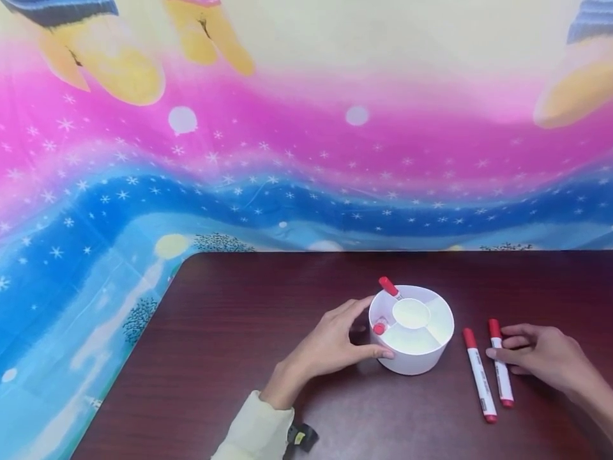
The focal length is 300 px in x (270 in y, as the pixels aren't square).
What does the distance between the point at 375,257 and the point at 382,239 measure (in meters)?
0.094

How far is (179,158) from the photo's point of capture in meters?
0.459

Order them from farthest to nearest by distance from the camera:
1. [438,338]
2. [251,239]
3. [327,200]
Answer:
[251,239] → [327,200] → [438,338]

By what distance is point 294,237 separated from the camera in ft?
2.081

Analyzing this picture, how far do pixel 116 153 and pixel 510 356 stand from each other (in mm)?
704

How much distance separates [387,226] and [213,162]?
0.319 m

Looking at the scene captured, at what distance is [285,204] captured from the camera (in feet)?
1.888

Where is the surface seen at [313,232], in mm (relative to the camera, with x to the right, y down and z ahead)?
(16, 5, 635)

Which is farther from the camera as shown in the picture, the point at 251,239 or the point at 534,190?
the point at 251,239

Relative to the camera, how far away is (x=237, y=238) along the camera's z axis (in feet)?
2.191

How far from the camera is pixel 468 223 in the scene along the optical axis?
50.7 centimetres

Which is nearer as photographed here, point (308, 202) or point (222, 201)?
point (222, 201)

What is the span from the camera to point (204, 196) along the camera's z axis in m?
0.534

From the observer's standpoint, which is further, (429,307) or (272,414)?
(429,307)

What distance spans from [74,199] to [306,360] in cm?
44.7

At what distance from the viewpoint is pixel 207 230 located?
2.158 ft

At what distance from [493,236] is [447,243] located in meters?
0.089

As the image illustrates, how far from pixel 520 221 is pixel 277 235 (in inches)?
18.21

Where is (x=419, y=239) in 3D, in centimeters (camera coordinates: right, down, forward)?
(22.4, 2.2, 58.8)

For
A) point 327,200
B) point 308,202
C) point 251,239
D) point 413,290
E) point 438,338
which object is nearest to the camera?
point 438,338

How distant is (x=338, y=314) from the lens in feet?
1.431

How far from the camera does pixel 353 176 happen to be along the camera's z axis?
44.1 cm

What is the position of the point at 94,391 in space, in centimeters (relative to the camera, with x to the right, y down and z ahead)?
(-33.0, 28.0, 48.4)
